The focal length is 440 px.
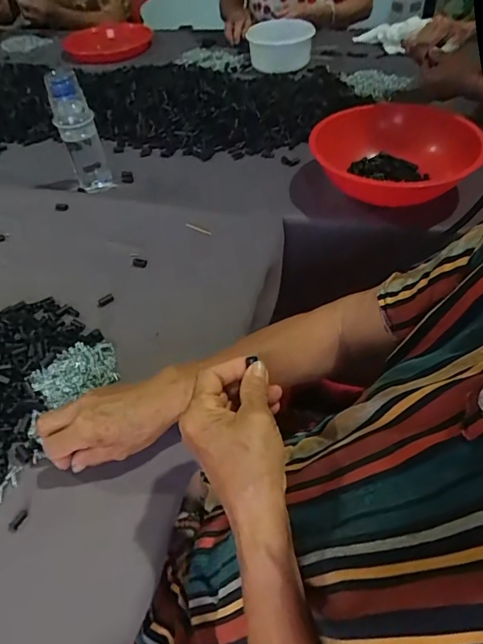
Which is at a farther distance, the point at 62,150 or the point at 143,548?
the point at 62,150

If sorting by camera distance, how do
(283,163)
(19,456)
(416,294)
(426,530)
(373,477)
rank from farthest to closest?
(283,163) > (19,456) > (416,294) > (373,477) > (426,530)

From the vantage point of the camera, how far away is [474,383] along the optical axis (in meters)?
0.228

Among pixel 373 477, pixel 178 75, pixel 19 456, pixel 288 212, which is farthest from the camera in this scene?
pixel 178 75

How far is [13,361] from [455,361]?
43.2 cm

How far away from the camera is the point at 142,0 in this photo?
1572 millimetres

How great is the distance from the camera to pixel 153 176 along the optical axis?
0.806 m

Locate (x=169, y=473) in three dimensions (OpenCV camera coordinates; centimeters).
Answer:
(-6.7, 14.1, 41.1)

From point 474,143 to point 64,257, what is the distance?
0.627m

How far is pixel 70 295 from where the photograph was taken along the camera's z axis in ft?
2.127

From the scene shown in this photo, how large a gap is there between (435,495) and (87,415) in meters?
0.274

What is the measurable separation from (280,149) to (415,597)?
753mm

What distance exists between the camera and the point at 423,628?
0.191 m

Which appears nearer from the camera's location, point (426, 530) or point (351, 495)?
point (426, 530)

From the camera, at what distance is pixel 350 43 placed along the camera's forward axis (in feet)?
3.578

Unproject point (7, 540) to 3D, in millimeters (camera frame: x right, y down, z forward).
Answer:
(-206, 193, 390)

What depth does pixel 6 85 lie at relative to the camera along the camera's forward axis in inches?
38.67

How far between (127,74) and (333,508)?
94.2 cm

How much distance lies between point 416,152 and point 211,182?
0.335 m

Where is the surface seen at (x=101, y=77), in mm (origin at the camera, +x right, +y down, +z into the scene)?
(-302, -529, 956)

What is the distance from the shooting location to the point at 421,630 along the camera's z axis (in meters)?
0.192

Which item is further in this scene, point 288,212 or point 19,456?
point 288,212

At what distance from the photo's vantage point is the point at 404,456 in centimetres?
26.1
